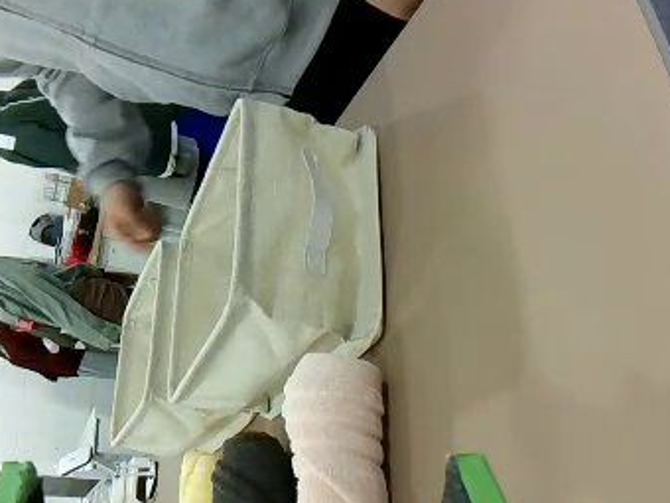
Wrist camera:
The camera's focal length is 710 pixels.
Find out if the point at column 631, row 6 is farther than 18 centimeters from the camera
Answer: Yes
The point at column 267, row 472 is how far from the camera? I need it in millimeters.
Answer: 657 millimeters
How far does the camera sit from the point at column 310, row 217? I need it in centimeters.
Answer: 59 centimeters
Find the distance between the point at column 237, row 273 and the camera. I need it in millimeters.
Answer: 535 millimeters
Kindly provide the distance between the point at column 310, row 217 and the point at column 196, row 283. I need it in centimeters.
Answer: 24 centimeters
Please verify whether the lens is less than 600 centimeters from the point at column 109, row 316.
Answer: Yes
